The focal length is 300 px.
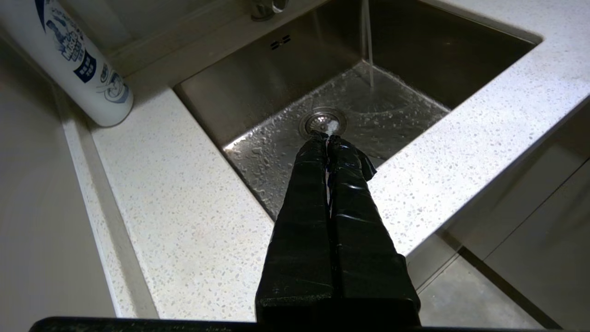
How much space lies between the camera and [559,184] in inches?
23.31

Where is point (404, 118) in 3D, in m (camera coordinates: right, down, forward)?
(0.256, -0.123, 0.699)

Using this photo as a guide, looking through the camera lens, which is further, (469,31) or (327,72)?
(327,72)

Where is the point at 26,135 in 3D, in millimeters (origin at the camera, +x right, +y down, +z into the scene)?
(-323, -42, 358)

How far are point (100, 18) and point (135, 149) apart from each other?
26.5 centimetres

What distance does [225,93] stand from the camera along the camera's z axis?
0.638 metres

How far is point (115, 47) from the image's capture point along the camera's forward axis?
1.874 ft

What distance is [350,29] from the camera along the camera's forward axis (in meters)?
0.737

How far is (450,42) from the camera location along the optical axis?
0.595 meters

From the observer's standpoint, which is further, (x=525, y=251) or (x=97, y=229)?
(x=525, y=251)

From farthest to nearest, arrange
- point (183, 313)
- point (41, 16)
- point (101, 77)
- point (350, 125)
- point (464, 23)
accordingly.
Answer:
point (350, 125), point (464, 23), point (101, 77), point (41, 16), point (183, 313)

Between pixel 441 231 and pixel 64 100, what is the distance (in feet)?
1.991

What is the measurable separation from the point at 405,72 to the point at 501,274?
2.341 ft

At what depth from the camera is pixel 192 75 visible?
0.570 m

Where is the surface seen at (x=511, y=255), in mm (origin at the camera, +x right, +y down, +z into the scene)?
(616, 239, 846)

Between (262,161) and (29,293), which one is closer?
(29,293)

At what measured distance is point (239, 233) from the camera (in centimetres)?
35.6

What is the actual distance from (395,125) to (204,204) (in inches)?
19.12

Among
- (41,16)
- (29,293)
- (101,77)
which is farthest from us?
(101,77)

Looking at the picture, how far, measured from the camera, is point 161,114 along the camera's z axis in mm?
502

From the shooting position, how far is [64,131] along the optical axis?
455 mm

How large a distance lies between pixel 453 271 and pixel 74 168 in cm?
113.2

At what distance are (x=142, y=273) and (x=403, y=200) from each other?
313 millimetres
